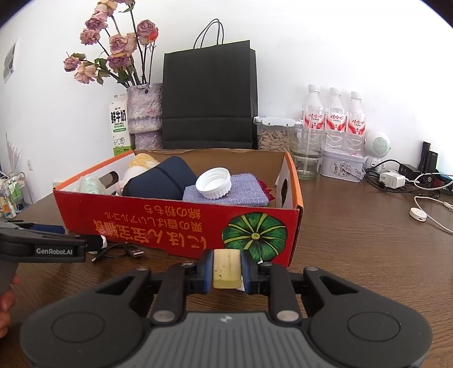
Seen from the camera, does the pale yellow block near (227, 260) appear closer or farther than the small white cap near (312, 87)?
Closer

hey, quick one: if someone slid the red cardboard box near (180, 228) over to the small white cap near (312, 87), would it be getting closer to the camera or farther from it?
Farther

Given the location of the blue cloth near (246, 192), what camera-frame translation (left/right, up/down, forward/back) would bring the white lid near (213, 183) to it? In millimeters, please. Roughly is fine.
Right 39 millimeters, then down 10 millimeters, then forward 8 millimeters

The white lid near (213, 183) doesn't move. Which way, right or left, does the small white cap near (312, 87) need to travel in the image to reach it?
Left

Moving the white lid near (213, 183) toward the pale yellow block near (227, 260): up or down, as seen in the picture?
Down

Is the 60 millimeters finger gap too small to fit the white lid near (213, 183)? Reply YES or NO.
NO

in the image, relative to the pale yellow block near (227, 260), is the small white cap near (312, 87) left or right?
Right

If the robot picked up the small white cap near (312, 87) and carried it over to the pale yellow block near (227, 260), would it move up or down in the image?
Down

